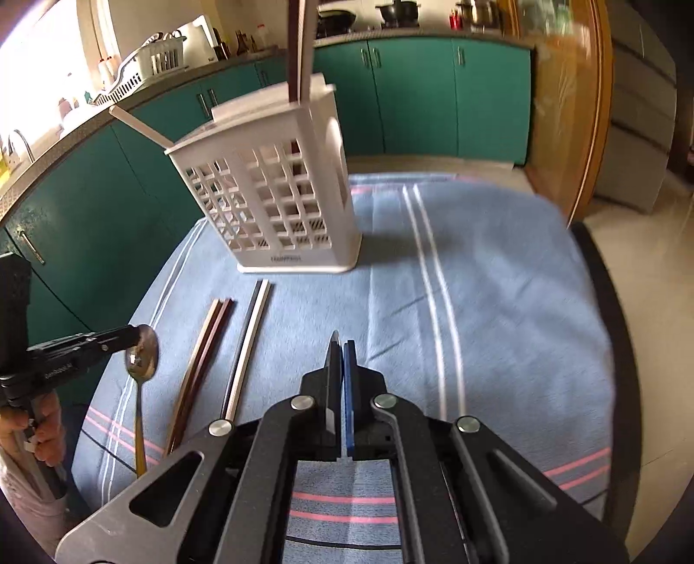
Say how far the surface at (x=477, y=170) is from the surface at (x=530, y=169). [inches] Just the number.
13.4
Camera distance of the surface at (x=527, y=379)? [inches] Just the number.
6.0
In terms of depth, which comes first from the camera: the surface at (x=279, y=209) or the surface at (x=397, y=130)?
surface at (x=279, y=209)
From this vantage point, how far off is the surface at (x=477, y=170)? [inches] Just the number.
50.1
